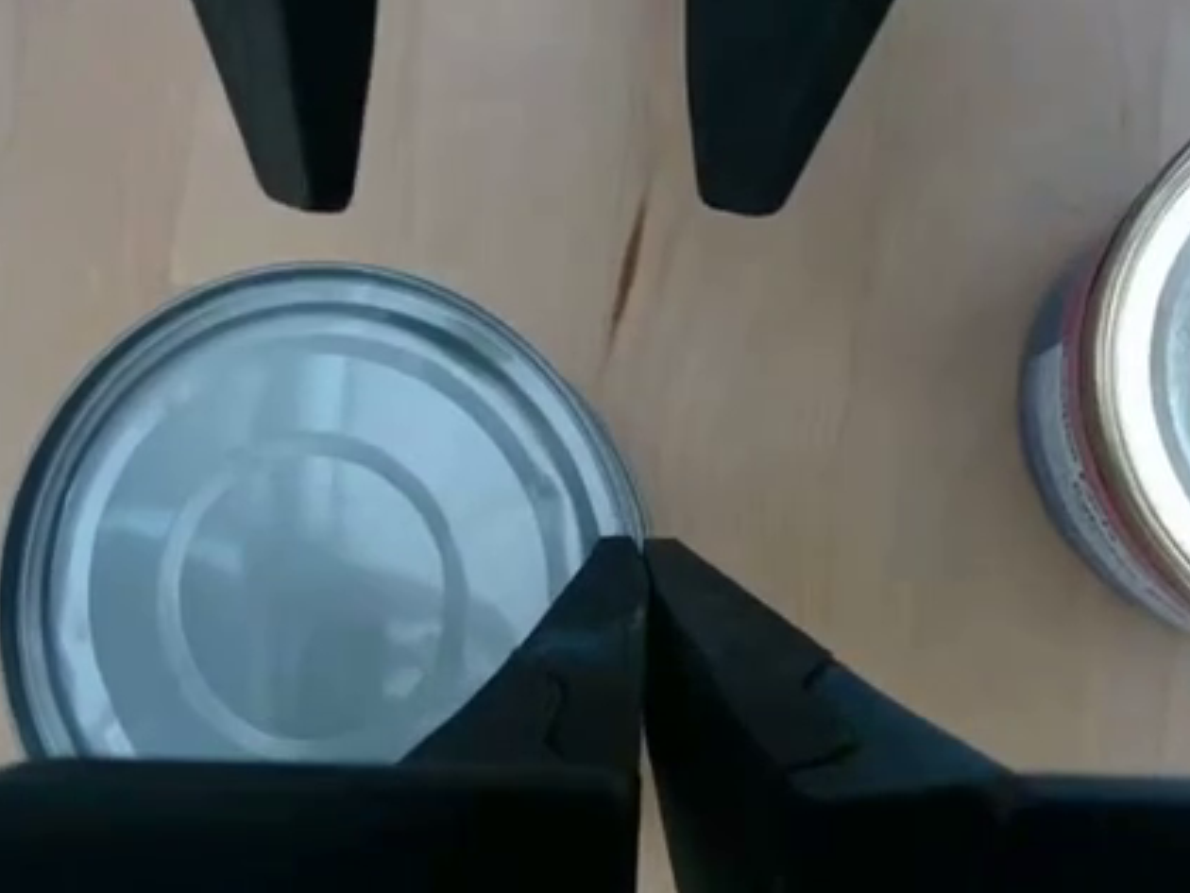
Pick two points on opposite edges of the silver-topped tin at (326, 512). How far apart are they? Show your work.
Physical size: about 8.3 cm
Endpoints: (17, 506), (640, 519)
Size in the image = sqrt((640 - 17)^2 + (519 - 506)^2) = 623 px
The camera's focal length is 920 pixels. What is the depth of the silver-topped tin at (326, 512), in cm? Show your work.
Distance = focal length * physical size / size in the image = 920 * 8.3 / 623 = 12.3 cm
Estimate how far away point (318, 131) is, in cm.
7.3
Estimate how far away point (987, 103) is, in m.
0.165
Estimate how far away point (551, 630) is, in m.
0.078
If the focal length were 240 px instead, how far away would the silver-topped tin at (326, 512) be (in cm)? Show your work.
Distance = focal length * physical size / size in the image = 240 * 8.3 / 623 = 3.2 cm
